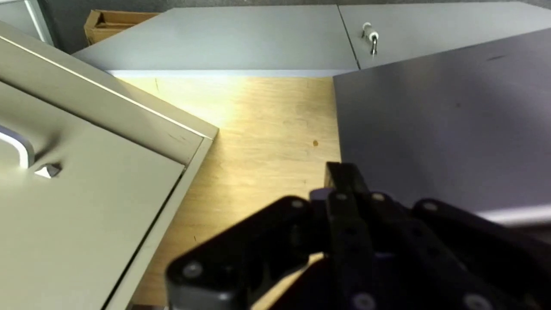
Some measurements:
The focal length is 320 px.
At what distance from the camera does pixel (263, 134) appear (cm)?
52.9 cm
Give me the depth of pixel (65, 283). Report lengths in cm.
27.6 cm
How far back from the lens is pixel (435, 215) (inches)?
4.5 in
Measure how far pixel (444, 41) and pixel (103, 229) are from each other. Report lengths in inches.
26.9 in
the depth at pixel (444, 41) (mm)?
645 mm
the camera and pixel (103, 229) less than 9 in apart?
no
